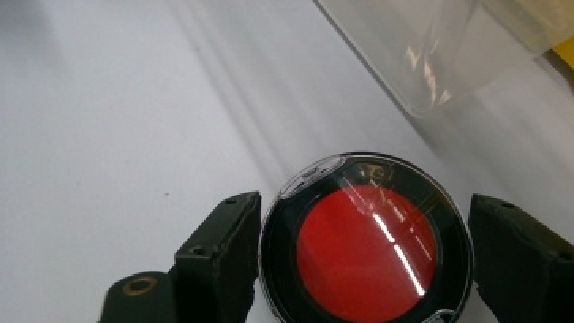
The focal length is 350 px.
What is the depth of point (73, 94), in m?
0.158
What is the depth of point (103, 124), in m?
0.152
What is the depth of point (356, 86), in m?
0.153
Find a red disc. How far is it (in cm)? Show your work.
Position in the image: (366, 252)
Opposite edges: (298, 254), (435, 254)
Span in pixels = 435 - 298 = 137 px
Real span ~ 3.3 cm
Distance = focal length * real span / span in pixels = 350 * 3.3 / 137 = 8.4 cm
